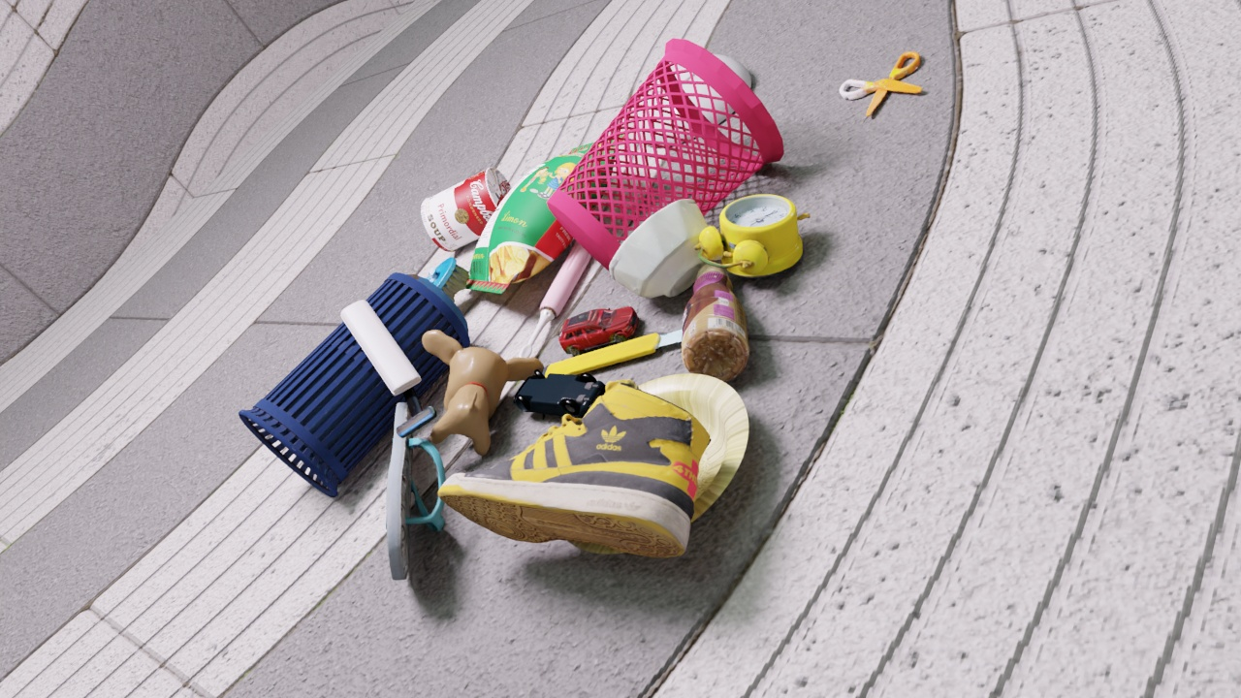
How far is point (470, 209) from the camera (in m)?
1.265
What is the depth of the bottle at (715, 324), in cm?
84.1
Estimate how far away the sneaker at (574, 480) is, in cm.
70.0
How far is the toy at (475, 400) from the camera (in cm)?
92.8
